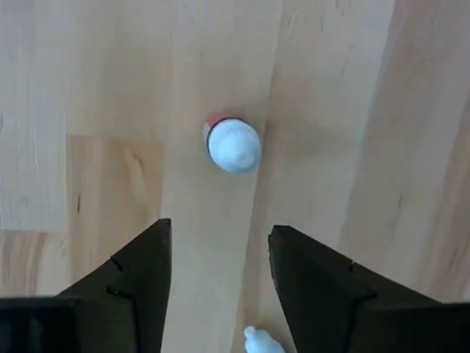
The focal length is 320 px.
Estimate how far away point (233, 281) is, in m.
0.164
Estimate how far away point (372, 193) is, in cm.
15.2
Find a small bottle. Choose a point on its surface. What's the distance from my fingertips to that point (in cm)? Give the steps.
Where the fingertips would meet: pixel (225, 235), depth ≈ 11.0 cm
Small bottle: pixel (230, 136), depth ≈ 10.6 cm
Ahead = object depth - fingertip depth = 10.6 - 11.0 = -0.4 cm
Right of the fingertips ≈ 0.1 cm
Down from the fingertips ≈ -3.3 cm
Straight-line distance = √(ahead² + right² + down²) = √((-0.4)² + 0.1² + (-3.3)²) = 3.3 cm
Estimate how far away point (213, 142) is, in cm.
11.0
